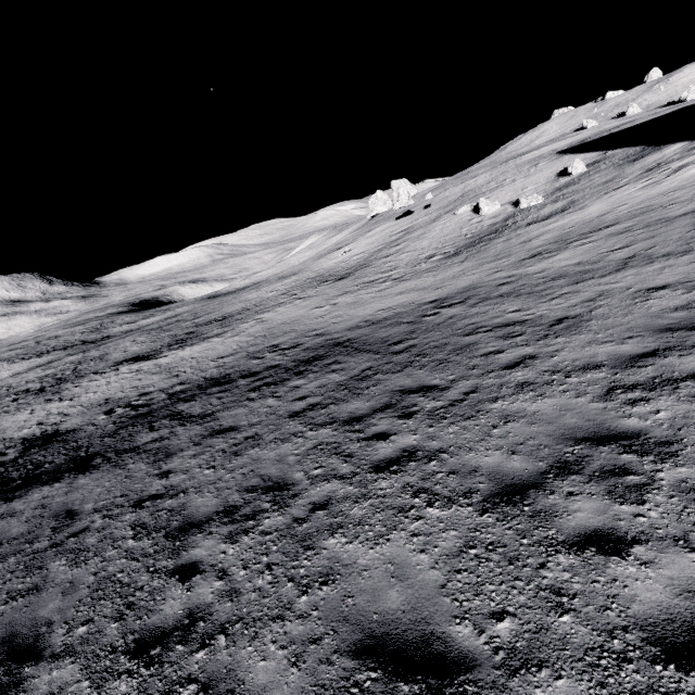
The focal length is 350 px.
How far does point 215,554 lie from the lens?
5.70 meters

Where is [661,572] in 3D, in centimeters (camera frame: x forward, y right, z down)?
(345, 312, 224)

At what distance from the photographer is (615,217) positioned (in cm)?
1633

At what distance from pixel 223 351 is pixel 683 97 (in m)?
84.9

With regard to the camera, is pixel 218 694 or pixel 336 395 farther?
pixel 336 395

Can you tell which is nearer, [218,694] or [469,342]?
[218,694]

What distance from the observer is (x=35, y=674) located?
15.1 ft

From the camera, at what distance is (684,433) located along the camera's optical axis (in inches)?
192

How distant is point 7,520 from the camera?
30.4ft

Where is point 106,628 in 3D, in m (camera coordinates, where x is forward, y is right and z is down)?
(4.96, -3.43, 4.01)

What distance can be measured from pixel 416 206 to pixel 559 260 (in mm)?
47788

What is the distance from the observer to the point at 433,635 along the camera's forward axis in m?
3.59

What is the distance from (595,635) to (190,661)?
14.4 feet

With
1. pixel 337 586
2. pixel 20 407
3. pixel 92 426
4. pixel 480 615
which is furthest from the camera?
pixel 20 407

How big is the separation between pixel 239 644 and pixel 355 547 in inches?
69.1

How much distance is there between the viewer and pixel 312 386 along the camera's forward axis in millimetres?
11648

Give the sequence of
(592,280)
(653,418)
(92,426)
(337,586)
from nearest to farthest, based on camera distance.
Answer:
(337,586), (653,418), (592,280), (92,426)

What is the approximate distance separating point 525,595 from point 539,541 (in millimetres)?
714

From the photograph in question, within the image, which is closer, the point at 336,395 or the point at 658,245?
the point at 336,395

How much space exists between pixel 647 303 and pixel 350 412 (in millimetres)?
7948

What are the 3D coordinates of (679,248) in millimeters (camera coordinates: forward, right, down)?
(10945, 10449, -3130)

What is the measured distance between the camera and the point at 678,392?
18.4 feet

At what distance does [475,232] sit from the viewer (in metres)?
27.5
